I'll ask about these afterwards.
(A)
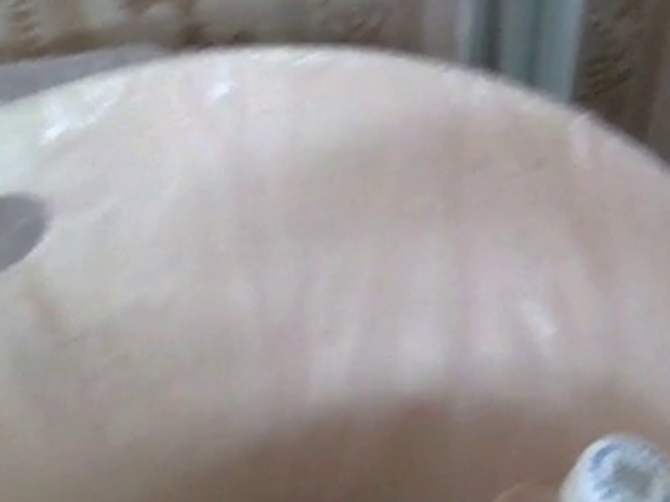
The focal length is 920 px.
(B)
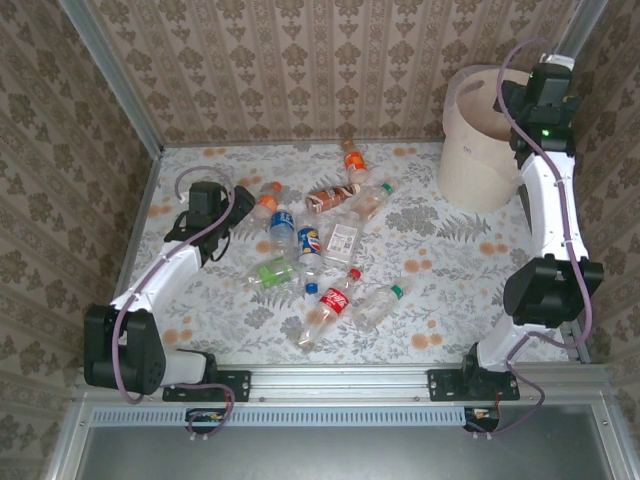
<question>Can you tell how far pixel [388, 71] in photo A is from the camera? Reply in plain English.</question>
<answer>27 centimetres from the camera.</answer>
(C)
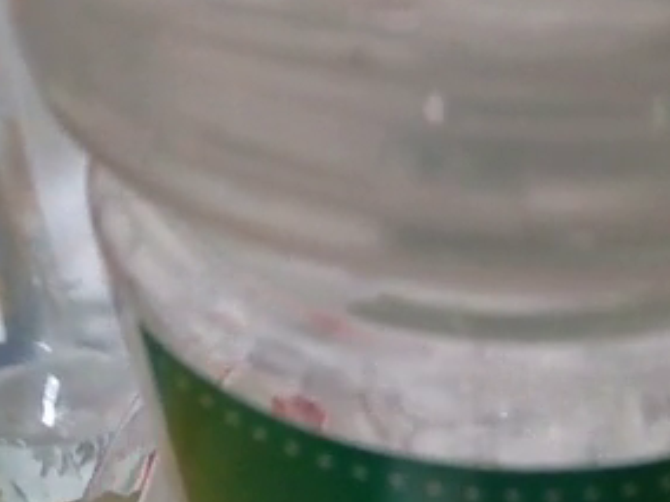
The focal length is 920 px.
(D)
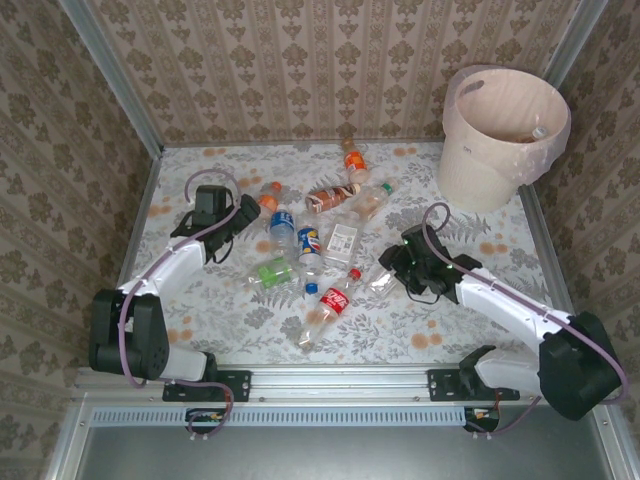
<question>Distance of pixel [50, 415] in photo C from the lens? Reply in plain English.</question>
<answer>It's 29 centimetres away.</answer>
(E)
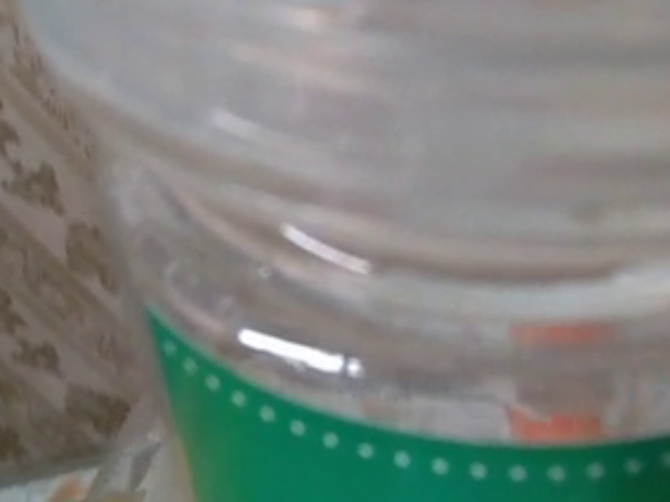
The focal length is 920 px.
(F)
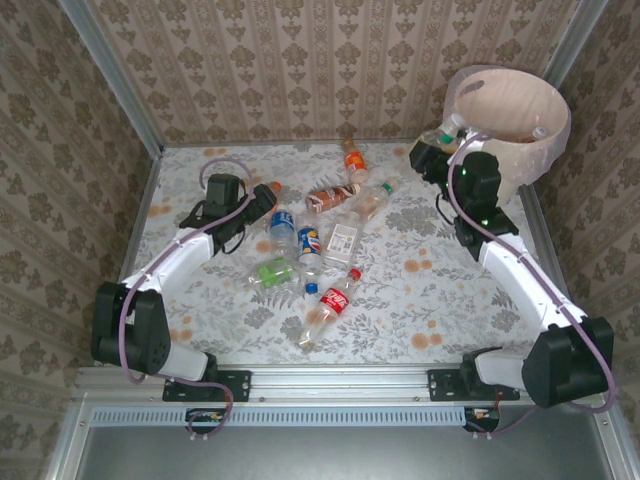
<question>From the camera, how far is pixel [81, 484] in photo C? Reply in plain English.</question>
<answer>The camera is 29 centimetres from pixel [81, 484] in photo C.</answer>
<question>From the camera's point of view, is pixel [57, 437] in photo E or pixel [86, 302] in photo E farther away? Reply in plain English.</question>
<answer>Pixel [57, 437] in photo E is more distant.</answer>
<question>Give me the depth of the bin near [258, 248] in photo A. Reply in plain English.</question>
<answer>33 centimetres.</answer>
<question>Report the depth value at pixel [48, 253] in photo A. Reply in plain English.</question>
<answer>30 centimetres, roughly.</answer>
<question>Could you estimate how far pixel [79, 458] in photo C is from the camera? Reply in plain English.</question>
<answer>Pixel [79, 458] in photo C sits about 28 centimetres away.</answer>
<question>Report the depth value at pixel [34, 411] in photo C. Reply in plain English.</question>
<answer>The depth is 29 centimetres.</answer>
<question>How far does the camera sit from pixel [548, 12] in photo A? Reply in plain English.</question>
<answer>Approximately 39 centimetres.</answer>
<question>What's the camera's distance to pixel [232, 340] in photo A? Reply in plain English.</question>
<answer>The camera is 37 centimetres from pixel [232, 340] in photo A.</answer>
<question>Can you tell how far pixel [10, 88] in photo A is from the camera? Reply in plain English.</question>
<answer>The depth is 26 centimetres.</answer>
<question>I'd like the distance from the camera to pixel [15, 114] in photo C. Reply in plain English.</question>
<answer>Looks like 26 centimetres.</answer>
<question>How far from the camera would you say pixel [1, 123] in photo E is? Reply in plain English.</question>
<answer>I'd say 59 centimetres.</answer>
